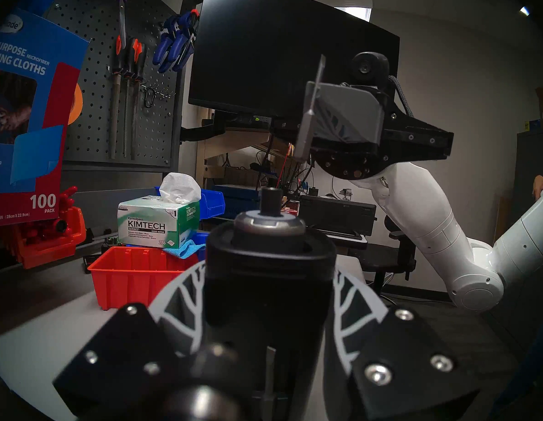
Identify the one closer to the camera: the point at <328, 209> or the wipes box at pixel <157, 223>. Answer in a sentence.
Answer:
In this photo, of the point at <328, 209> and the wipes box at pixel <157, 223>, the one closer to the camera is the wipes box at pixel <157, 223>.
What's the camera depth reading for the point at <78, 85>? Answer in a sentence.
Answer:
The range from the camera to the point at <78, 85> is 15.0 inches.
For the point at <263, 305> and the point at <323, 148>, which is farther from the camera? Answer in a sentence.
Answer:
Comparing the point at <263, 305> with the point at <323, 148>, the object at greater depth is the point at <323, 148>.
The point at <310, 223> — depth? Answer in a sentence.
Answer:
The distance from the camera to the point at <310, 223> is 38.7 inches.
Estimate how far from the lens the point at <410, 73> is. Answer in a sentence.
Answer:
The depth of the point at <410, 73> is 79.6 inches.
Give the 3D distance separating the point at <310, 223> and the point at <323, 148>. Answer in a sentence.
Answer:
The real-world distance between the point at <310, 223> and the point at <323, 148> is approximately 32.5 inches.
